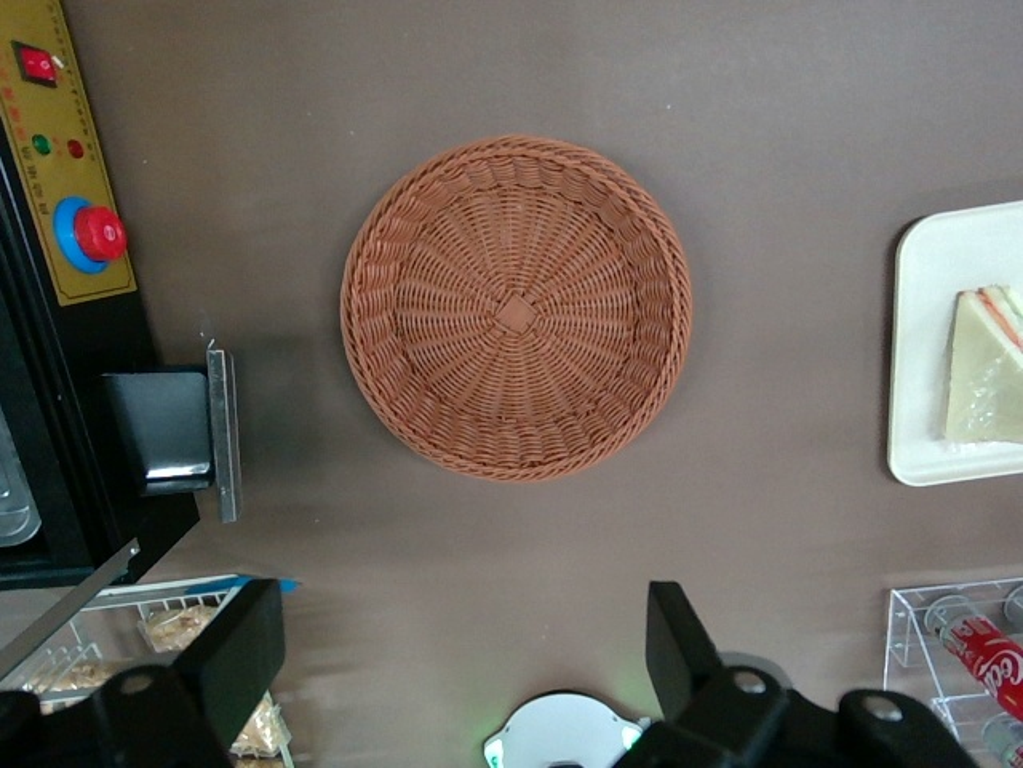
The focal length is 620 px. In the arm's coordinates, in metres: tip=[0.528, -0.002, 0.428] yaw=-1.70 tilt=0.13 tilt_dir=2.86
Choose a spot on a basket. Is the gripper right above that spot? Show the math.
Basket: at (515, 308)
Spot straight below the gripper: (508, 316)
Gap right in the picture ≈ 0.006 m
Gap up in the picture ≈ 0.008 m
Picture right, in the arm's axes = (cos(yaw), sin(yaw)) = (cos(-1.70), sin(-1.70)) = (-0.129, -0.992)
Picture up, in the arm's axes = (-sin(yaw), cos(yaw)) = (0.992, -0.129)
Move = gap right × picture right + gap up × picture up = 0.006 × (-0.129, -0.992) + 0.008 × (0.992, -0.129) = (0.007, -0.007) m
Target = tip + move = (0.528, -0.002) + (0.007, -0.007) = (0.535, -0.009) m
Distance to move = √(0.007² + (-0.007)²) = 0.010 m
Lined up (within 0.02 m)? 0.010 < 0.02, so yes
